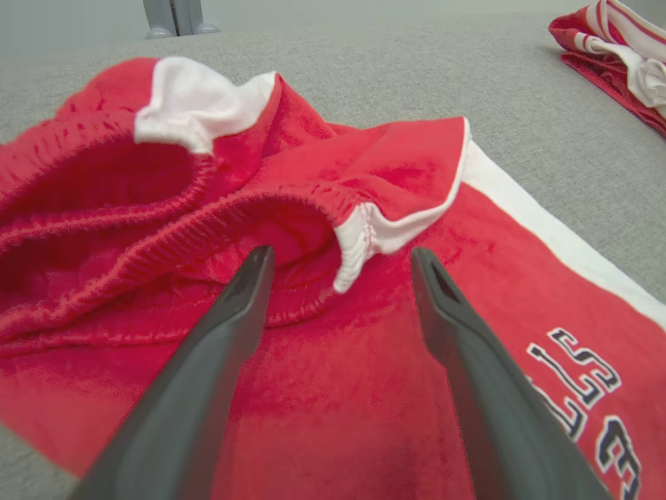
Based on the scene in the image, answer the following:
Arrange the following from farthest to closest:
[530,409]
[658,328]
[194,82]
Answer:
[658,328], [194,82], [530,409]

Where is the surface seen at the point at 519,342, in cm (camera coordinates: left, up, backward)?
(-5.8, -2.9, -10.6)

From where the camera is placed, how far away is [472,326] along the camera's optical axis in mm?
77

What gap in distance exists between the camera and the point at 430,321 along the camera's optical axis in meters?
0.09

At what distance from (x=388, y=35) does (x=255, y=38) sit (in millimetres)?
112

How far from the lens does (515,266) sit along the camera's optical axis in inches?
5.03

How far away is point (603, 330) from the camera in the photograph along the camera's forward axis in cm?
11.8

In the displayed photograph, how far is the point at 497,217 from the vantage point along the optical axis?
144mm

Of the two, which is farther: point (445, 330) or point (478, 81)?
point (478, 81)

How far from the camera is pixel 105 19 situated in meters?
0.43

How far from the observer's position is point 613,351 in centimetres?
11.4

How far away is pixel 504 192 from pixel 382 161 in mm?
81

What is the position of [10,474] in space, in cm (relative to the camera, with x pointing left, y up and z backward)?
(9.2, -6.5, -9.2)

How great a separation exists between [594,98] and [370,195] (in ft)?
0.91

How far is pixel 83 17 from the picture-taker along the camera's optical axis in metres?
0.41

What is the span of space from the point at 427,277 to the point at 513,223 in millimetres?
76

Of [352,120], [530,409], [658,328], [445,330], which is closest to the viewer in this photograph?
[530,409]

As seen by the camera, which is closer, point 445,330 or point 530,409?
point 530,409

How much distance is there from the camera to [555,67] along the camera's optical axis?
0.940ft

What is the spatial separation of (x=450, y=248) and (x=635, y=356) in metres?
0.07

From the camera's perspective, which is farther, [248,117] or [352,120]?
[352,120]

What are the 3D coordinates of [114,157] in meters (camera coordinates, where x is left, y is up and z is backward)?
(0.058, 0.025, -0.088)

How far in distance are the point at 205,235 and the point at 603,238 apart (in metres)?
0.20
